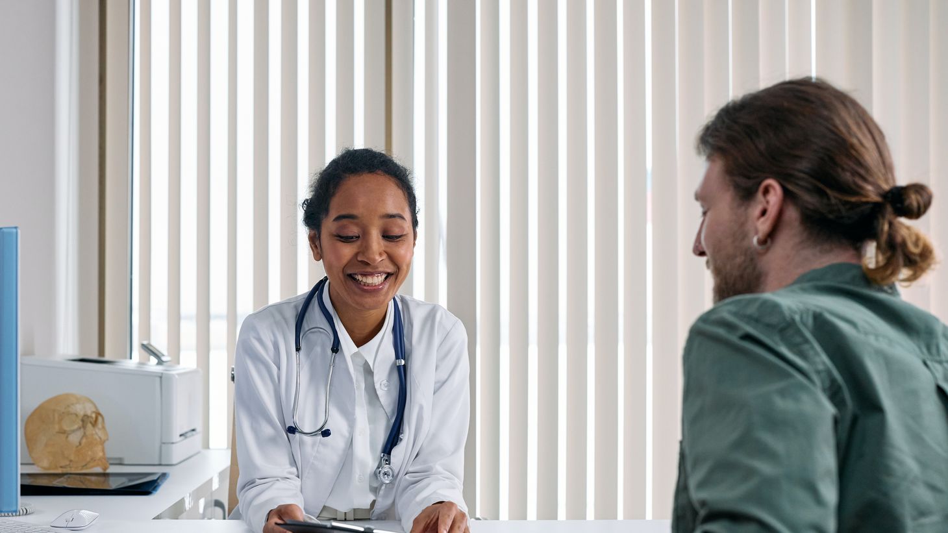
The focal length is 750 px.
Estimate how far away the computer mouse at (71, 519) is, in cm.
140.2
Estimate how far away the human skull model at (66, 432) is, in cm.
207.2
